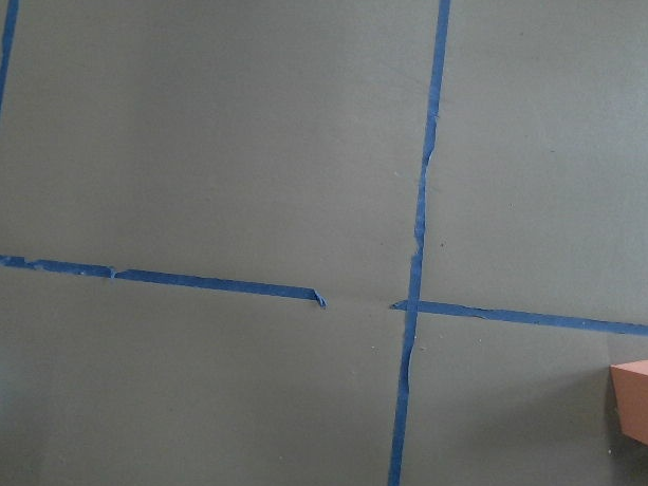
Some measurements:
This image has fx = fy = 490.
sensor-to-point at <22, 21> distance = 17.7 in
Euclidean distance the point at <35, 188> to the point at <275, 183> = 8.5 in
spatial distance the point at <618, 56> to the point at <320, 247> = 13.3 in
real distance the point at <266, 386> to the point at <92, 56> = 13.4 in
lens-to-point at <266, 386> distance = 16.8 in
